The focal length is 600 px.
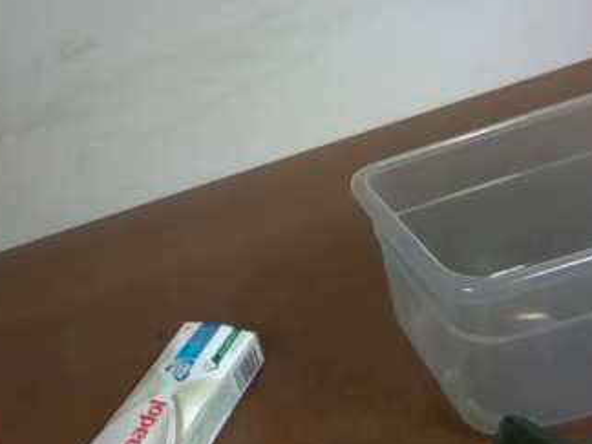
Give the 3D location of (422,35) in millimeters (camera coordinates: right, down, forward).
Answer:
(123, -185, 621)

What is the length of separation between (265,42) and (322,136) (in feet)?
0.38

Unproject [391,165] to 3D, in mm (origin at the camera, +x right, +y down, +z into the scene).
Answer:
(51, -31, 336)

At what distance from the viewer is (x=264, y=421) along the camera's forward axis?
0.32 m

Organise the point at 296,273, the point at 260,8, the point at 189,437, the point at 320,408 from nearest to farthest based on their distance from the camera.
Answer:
the point at 189,437 < the point at 320,408 < the point at 296,273 < the point at 260,8

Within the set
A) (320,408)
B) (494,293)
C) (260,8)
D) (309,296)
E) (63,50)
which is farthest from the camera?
(260,8)

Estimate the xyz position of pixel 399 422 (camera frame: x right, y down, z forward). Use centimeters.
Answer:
(5.1, 10.2, 30.8)

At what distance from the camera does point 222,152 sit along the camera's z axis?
2.006 ft

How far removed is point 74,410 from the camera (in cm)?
35.8

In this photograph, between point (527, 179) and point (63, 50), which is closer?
point (527, 179)

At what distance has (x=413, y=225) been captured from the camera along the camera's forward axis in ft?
1.17

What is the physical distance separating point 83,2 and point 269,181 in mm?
239

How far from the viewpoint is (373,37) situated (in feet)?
1.99

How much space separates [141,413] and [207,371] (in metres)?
0.04

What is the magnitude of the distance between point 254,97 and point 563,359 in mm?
409

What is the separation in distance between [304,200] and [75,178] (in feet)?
0.77

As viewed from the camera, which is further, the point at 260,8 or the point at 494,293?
the point at 260,8

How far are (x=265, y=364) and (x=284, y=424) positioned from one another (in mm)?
51

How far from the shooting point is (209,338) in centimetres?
34.7

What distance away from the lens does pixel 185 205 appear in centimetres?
58.8

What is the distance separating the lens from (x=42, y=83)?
1.749ft

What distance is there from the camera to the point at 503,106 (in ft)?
2.04

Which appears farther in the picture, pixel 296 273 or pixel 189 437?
pixel 296 273
